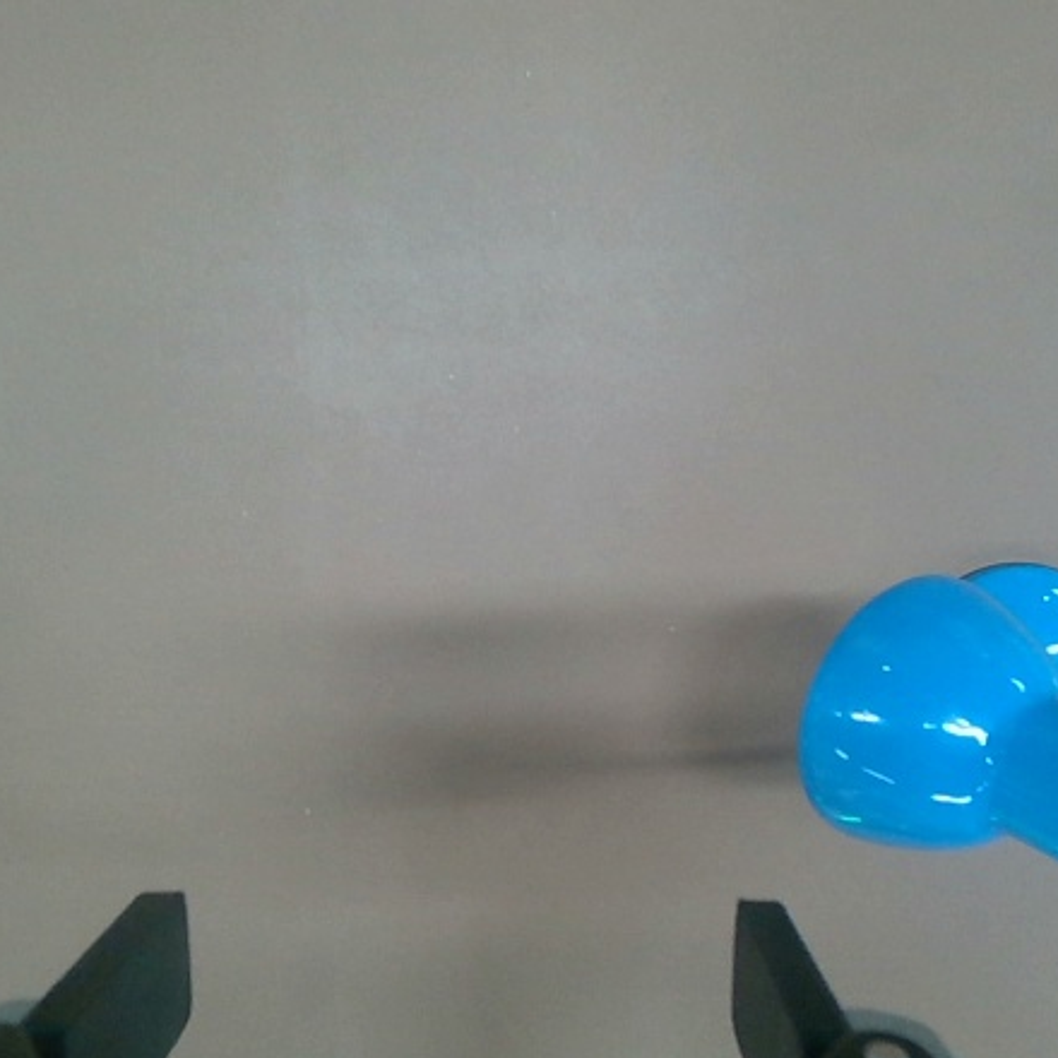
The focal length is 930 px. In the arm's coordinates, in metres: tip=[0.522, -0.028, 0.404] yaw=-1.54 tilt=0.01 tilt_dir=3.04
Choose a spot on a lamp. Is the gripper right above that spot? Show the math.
Lamp: at (1020, 736)
Spot straight below the gripper: (509, 592)
Error right in the picture ≈ 0.185 m
Error up in the picture ≈ -0.020 m
Picture right, in the arm's axes = (cos(yaw), sin(yaw)) = (cos(-1.54), sin(-1.54)) = (0.031, -1.000)
Picture up, in the arm's axes = (-sin(yaw), cos(yaw)) = (1.000, 0.031)
Move = error right · picture right + error up · picture up = 0.185 · (0.031, -1.000) + (-0.020) · (1.000, 0.031) = (-0.014, -0.186) m
Goal = tip + move = (0.522, -0.028) + (-0.014, -0.186) = (0.508, -0.214) m
Length of the move = √((-0.014)² + (-0.186)²) = 0.187 m
Lined up (within 0.02 m)? 0.187 ≥ 0.02, so no
